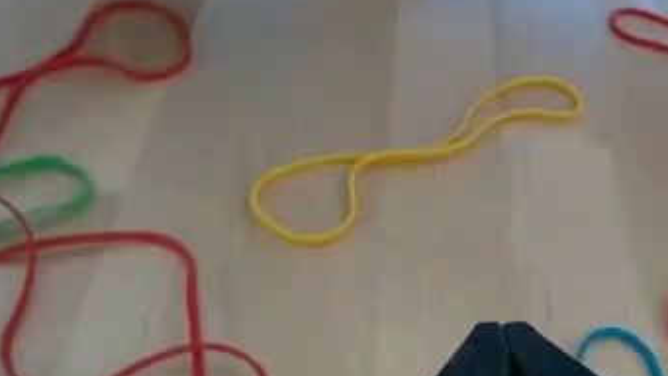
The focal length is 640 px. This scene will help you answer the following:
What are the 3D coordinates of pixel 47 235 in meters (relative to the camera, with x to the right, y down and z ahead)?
(-0.095, 0.017, 0.227)

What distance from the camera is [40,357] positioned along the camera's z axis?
0.197 meters

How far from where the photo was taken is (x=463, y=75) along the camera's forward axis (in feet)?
0.952

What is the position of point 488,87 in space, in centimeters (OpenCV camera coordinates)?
(7.0, -4.6, 28.5)

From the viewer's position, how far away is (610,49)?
30.6 cm

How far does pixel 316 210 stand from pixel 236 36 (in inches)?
4.31

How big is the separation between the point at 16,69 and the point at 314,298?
0.546ft

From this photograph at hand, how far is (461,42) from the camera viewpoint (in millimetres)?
307

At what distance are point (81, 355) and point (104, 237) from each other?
44mm

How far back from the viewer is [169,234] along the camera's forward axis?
0.747 feet

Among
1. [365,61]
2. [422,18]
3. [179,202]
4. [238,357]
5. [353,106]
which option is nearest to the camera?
[238,357]

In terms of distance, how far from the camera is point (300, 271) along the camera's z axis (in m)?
0.218

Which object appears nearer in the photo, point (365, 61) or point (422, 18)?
point (365, 61)

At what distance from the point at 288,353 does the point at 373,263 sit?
4.4cm

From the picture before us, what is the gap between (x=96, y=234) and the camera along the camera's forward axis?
227mm

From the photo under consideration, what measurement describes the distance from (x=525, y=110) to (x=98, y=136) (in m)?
0.173

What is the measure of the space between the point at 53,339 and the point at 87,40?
149mm

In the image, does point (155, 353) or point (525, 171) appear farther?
point (525, 171)

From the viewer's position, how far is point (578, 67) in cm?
29.6

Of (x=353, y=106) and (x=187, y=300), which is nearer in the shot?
(x=187, y=300)

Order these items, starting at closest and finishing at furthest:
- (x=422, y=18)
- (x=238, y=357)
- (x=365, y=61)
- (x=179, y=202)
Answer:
(x=238, y=357) → (x=179, y=202) → (x=365, y=61) → (x=422, y=18)

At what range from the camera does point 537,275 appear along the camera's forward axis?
0.217 meters

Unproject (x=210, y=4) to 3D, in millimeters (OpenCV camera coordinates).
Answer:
(-57, -86, 320)
